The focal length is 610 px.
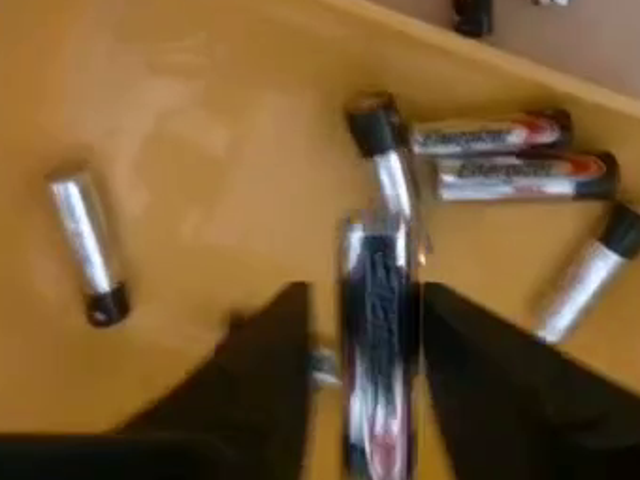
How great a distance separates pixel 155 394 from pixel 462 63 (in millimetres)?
127

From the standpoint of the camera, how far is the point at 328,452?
0.176 meters

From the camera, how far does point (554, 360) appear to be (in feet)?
0.250

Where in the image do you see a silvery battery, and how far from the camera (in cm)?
[375, 334], 10.2 cm

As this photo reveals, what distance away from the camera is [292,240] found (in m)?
0.176

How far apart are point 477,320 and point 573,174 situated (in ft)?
0.262

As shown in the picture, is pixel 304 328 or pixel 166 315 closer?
pixel 304 328

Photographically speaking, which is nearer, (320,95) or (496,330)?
(496,330)

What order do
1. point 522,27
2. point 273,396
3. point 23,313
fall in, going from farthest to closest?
1. point 23,313
2. point 522,27
3. point 273,396

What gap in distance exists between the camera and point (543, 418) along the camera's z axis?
0.063 meters

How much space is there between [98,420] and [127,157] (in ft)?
0.245

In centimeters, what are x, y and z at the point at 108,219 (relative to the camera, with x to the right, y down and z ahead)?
(-6.0, -0.6, 17.0)

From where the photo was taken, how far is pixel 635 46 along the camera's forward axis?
0.152 meters

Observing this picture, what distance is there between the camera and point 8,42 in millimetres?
133

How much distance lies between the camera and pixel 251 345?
0.079 meters

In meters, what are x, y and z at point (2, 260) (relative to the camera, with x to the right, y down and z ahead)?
(-0.085, 0.006, 0.162)

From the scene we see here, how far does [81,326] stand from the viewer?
18.0cm

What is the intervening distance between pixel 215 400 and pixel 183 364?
12.8 cm
